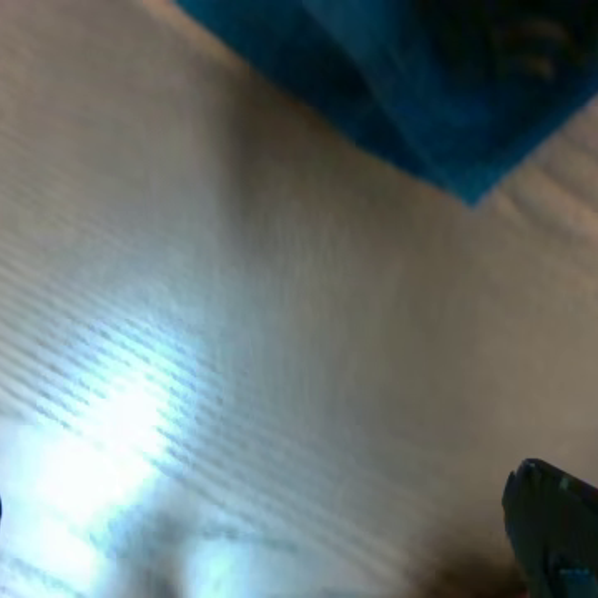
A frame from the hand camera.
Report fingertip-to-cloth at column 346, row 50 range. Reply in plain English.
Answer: Distance from the fingertips to the cloth at column 346, row 50: 17.5 centimeters.
